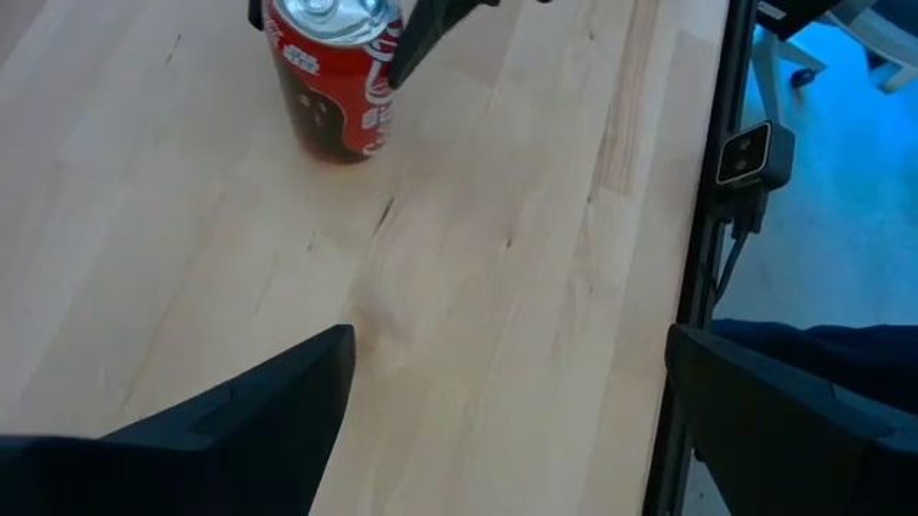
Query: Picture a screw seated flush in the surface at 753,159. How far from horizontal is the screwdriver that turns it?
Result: around 8°
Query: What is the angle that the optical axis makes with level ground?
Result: around 72°
